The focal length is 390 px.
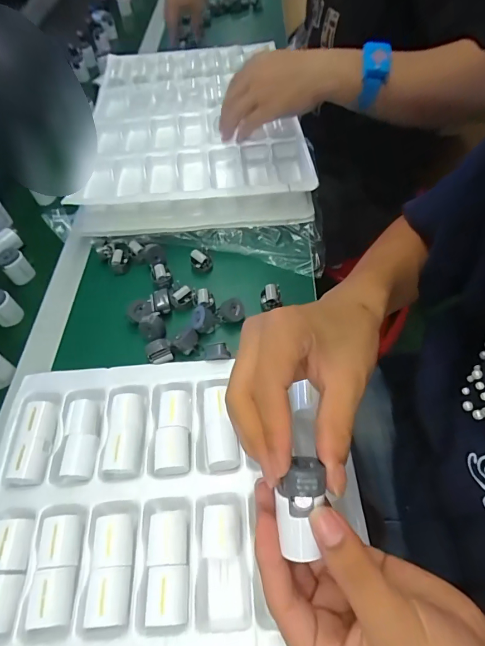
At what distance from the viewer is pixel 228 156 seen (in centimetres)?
55.2

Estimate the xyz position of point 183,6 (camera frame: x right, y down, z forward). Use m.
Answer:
(-0.127, -0.680, 0.841)

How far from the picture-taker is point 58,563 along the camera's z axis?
30.3 centimetres

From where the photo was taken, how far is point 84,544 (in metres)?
0.32

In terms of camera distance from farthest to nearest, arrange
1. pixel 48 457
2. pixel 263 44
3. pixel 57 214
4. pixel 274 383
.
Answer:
pixel 263 44 → pixel 57 214 → pixel 48 457 → pixel 274 383

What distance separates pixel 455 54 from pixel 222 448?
1.543 feet

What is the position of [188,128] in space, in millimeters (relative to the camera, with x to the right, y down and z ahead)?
(-83, -298, 601)

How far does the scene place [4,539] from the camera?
1.016ft

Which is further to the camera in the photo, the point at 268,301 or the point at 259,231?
the point at 259,231

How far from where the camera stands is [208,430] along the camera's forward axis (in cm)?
35.8

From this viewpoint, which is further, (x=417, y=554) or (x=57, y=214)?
(x=57, y=214)

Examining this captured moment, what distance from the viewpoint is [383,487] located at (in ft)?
1.63

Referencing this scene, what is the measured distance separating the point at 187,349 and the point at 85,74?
2.365 ft

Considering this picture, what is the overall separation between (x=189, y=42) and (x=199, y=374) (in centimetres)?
80.0

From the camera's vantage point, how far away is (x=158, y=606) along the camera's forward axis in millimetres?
280

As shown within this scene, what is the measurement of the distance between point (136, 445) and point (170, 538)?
0.08m

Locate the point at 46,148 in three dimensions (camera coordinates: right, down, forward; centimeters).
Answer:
(-31.9, -28.4, 63.9)

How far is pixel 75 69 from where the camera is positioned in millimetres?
794

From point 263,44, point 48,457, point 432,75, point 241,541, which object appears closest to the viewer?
point 241,541

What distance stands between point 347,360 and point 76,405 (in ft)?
0.86

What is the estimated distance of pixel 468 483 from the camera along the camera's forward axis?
1.056 feet

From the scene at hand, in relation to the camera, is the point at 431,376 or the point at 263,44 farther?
the point at 263,44

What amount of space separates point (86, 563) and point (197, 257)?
332 mm
